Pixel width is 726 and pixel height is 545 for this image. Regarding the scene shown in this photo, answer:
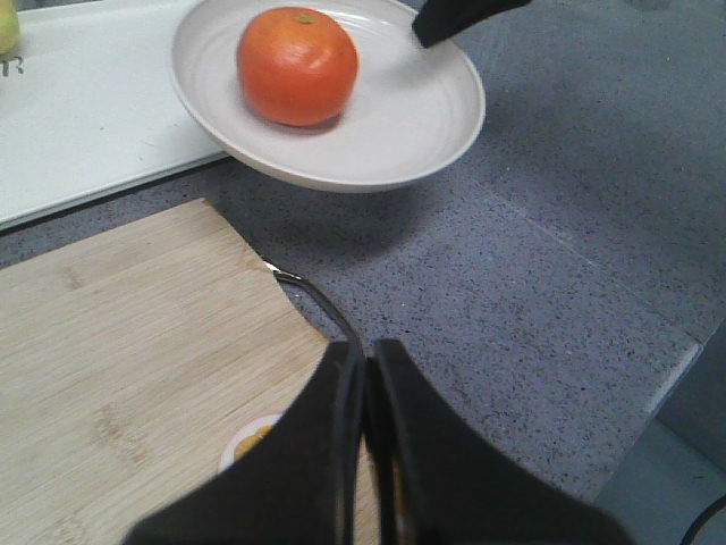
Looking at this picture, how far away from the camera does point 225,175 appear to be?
42.6 cm

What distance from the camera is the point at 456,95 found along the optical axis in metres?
0.370

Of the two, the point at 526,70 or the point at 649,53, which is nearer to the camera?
the point at 526,70

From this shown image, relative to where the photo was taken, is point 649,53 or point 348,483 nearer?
point 348,483

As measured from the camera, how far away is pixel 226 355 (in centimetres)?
30.0

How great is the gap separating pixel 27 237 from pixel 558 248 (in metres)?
0.370

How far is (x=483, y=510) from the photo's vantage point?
0.062 m

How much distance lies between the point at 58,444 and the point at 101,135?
254 mm

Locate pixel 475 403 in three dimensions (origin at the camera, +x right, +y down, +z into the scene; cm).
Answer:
(6.5, 9.0, 32.3)

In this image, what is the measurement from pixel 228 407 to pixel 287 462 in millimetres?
222

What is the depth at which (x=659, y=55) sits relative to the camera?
734mm

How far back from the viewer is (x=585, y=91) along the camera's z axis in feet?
2.053

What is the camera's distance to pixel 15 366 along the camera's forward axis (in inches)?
10.92

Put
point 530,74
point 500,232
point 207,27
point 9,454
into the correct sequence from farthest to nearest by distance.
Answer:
point 530,74 > point 500,232 > point 207,27 > point 9,454

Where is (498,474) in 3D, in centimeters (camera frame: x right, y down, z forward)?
(1.7, 2.8, 7.0)

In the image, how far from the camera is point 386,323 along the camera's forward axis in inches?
13.88

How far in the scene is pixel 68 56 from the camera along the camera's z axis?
1.628 feet

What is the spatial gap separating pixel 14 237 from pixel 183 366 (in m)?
0.153

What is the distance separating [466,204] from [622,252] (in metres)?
0.126

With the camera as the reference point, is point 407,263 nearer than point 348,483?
No

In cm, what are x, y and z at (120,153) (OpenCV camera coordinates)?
(-18.2, -7.0, 41.9)

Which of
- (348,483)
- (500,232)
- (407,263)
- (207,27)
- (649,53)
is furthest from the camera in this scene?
(649,53)

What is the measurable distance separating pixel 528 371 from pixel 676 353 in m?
0.112
